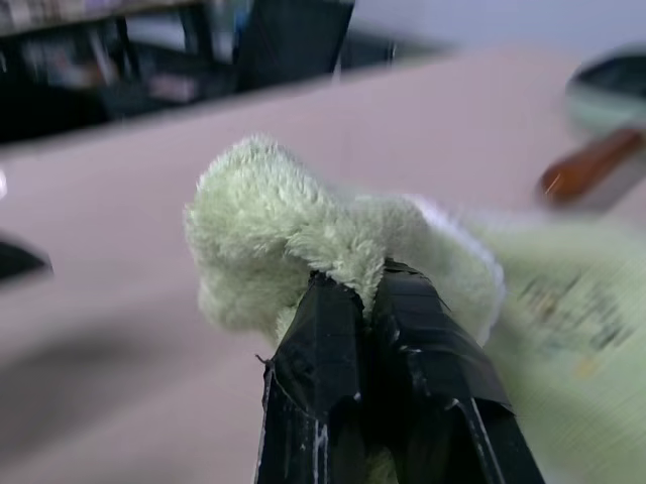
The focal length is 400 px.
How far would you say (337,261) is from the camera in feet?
0.26

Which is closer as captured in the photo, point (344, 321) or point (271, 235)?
point (344, 321)

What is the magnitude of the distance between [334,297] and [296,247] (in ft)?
0.06

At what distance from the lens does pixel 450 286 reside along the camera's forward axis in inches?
4.17

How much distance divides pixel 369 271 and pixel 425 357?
2.3 centimetres

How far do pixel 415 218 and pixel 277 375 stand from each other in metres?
0.06

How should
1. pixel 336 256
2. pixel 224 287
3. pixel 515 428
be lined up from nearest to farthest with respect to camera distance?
pixel 515 428
pixel 336 256
pixel 224 287

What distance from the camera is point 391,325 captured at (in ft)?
0.21

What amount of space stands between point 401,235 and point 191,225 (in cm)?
5.2

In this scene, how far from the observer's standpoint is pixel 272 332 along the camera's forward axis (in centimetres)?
10.5

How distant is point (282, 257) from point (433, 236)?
0.145 feet

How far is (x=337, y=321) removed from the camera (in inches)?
2.49

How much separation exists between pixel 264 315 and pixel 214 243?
0.02m

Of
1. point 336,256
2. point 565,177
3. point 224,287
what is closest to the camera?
point 336,256

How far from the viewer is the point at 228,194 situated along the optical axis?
9.4cm

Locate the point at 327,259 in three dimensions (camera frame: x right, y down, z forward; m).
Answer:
(0.002, 0.004, 0.080)

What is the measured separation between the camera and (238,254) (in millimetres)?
90

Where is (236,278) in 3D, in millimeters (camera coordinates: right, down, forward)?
(-20, 9, 97)

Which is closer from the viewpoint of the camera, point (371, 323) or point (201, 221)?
point (371, 323)

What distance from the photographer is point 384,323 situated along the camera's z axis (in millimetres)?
66

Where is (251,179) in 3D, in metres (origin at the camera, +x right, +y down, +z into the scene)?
(-0.015, -0.014, 0.093)

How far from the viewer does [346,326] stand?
6.2 centimetres

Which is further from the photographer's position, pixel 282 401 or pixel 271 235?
pixel 271 235
